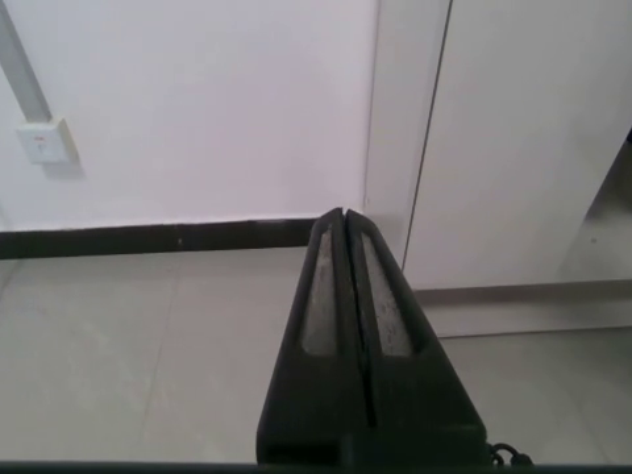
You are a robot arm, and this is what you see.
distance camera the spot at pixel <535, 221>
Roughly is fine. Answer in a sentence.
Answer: The spot at pixel <535, 221> sits about 50 centimetres away.
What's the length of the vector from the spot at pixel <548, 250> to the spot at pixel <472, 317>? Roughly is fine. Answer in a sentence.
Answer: They're about 16 centimetres apart.
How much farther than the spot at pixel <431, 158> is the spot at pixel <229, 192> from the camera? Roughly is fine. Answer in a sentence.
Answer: The spot at pixel <229, 192> is farther by 26 centimetres.
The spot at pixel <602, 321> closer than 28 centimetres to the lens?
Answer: no
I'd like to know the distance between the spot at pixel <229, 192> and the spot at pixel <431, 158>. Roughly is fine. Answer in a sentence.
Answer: I get 37 centimetres.
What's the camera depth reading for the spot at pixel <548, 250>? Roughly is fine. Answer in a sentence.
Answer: Its depth is about 54 centimetres.
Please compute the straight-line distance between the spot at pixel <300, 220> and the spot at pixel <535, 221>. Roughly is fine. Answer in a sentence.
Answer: That's roughly 37 centimetres.
